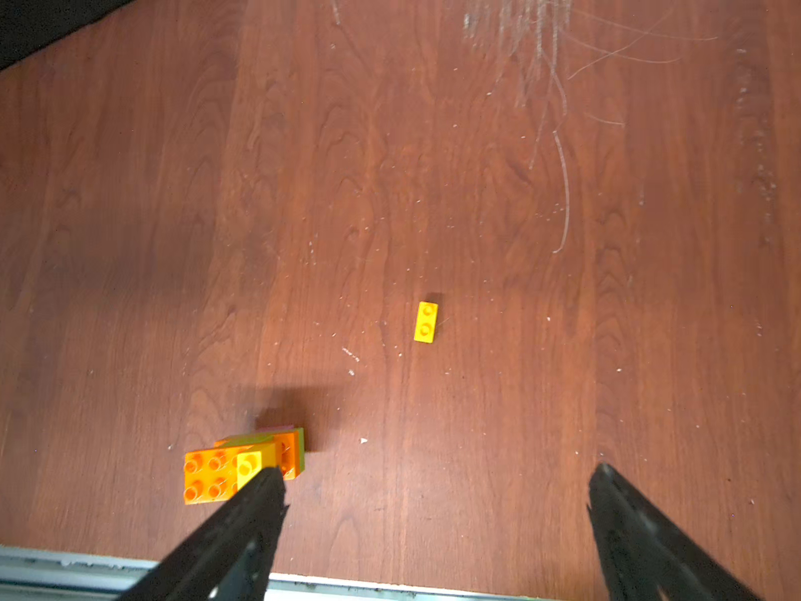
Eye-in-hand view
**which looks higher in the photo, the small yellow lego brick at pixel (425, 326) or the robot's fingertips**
the small yellow lego brick at pixel (425, 326)

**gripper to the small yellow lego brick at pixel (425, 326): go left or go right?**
left

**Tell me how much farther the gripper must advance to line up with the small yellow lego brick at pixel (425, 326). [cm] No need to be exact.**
about 19 centimeters

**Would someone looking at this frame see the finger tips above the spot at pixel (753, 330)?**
no

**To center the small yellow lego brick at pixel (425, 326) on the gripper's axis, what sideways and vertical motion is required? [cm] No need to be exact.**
1 centimeter left, 7 centimeters down

